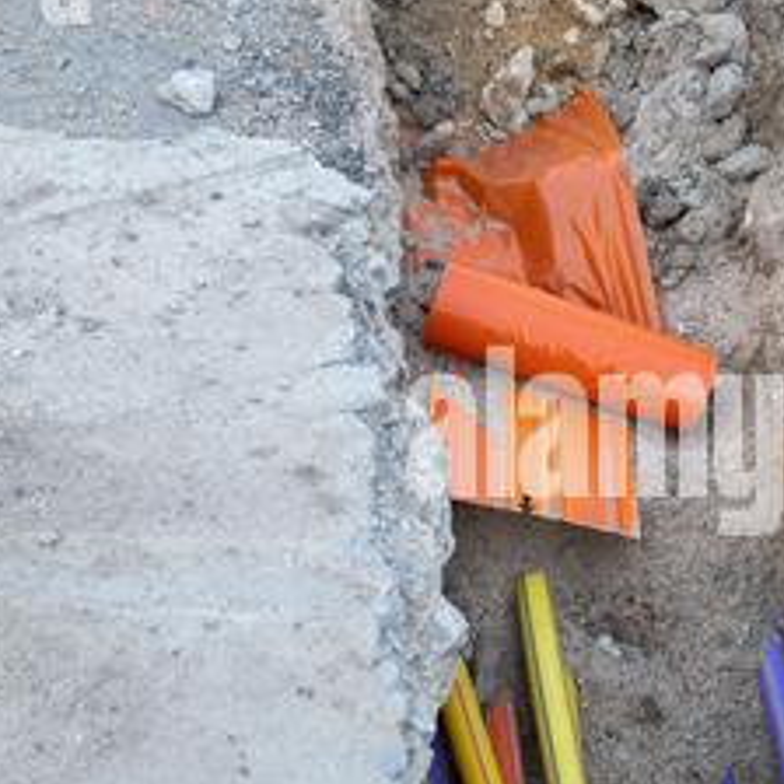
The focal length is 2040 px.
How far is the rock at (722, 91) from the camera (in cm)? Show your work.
Opposite edges: (736, 62), (712, 119)
Real size ≈ 14.3 cm
Size in pixels = √((736 − 712)² + (119 − 62)²) = 62 px
Depth = focal length × real size ÷ size in pixels = 2040 × 14.3 ÷ 62 = 470.5 cm
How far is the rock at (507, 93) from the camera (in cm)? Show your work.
Opposite edges: (523, 44), (506, 131)
Real size ≈ 21.4 cm
Size in pixels = √((523 − 506)² + (131 − 44)²) = 89 px
Depth = focal length × real size ÷ size in pixels = 2040 × 21.4 ÷ 89 = 490.5 cm
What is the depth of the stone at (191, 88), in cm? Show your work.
Opposite edges: (156, 92), (218, 92)
Real size ≈ 12.7 cm
Size in pixels = 218 − 156 = 62 px
Depth = focal length × real size ÷ size in pixels = 2040 × 12.7 ÷ 62 = 417.9 cm
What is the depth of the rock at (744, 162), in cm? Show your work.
Opposite edges: (724, 177), (768, 148)
Real size ≈ 12.1 cm
Size in pixels = √((768 − 724)² + (177 − 148)²) = 53 px
Depth = focal length × real size ÷ size in pixels = 2040 × 12.1 ÷ 53 = 465.7 cm
